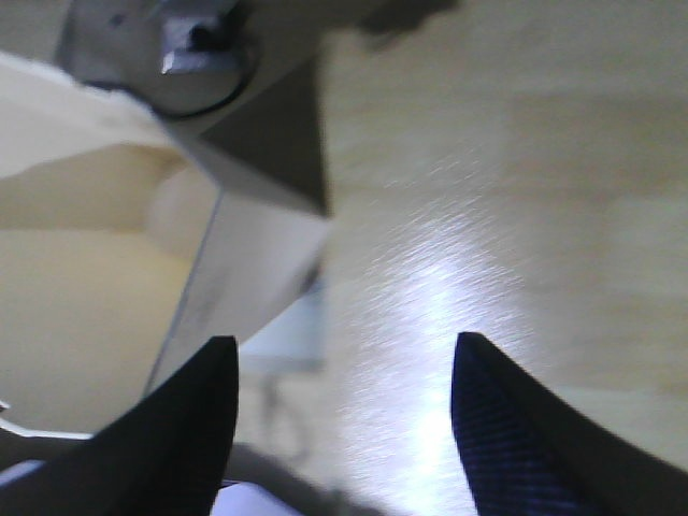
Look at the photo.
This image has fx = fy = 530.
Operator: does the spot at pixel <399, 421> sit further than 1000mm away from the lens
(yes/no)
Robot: no
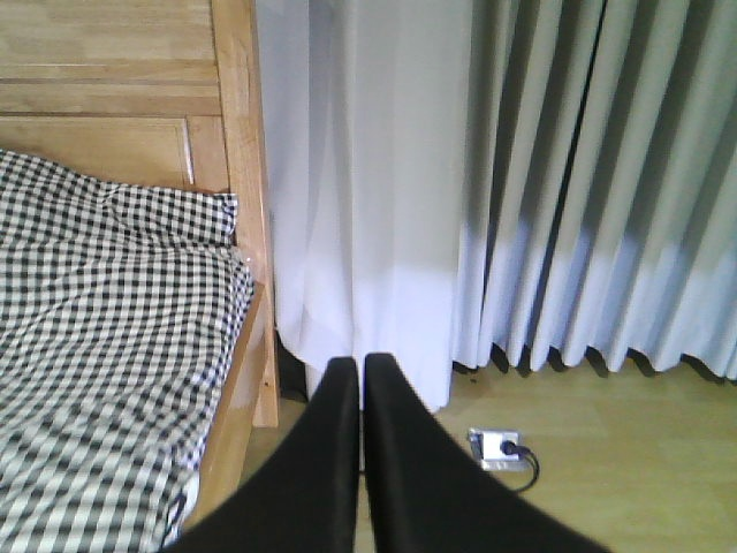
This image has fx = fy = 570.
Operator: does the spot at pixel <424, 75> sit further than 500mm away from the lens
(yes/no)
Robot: yes
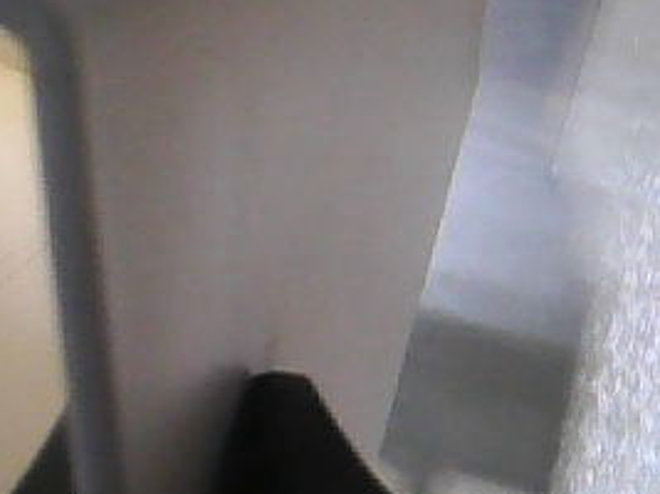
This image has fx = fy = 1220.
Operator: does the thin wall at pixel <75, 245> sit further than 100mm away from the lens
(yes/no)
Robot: no
